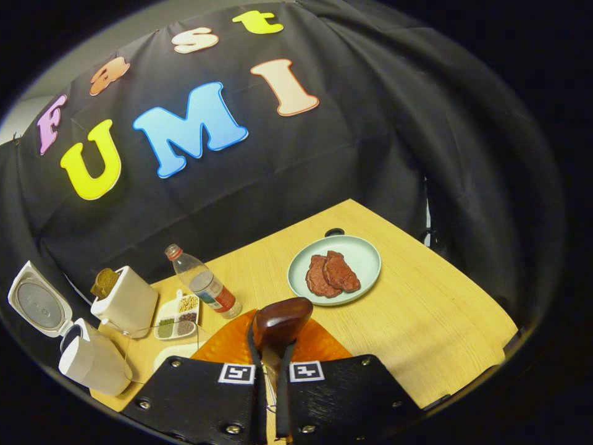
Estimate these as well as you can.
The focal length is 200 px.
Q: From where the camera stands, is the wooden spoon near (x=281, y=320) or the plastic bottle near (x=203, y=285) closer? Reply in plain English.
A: Pretty sure it's the wooden spoon.
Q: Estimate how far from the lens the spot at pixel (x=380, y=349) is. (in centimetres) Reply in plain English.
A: Roughly 21.5 cm from the viewpoint.
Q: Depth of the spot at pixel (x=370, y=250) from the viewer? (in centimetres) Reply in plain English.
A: Maybe 38.2 cm.
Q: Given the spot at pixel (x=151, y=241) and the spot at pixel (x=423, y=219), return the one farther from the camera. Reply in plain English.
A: It's the spot at pixel (x=423, y=219).
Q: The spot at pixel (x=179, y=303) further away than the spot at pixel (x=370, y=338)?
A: Yes.
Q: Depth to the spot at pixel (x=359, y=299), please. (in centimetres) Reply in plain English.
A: 31.7 cm, roughly.
